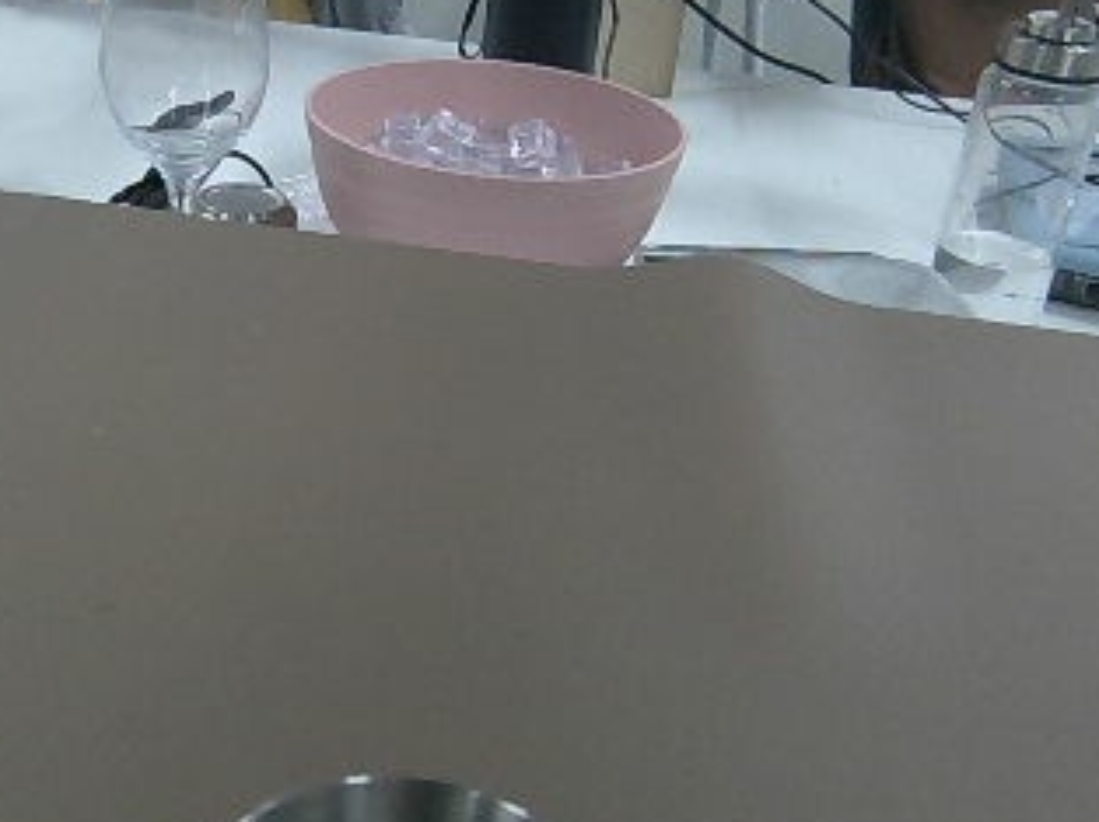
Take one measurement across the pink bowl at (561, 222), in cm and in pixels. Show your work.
Real span ≈ 17.1 cm
Edges: (314, 135), (669, 179)
Span in the image = sqrt((669 - 314)^2 + (179 - 135)^2) = 358 px
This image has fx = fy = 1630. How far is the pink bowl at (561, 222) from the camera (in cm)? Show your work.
Depth = focal length * real span / span in the image = 1630 * 17.1 / 358 = 77.9 cm
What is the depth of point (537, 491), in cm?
49.1
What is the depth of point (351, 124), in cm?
86.7
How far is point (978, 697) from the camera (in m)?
0.41
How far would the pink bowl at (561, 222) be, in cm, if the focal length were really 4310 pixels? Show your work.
Depth = focal length * real span / span in the image = 4310 * 17.1 / 358 = 205.9 cm
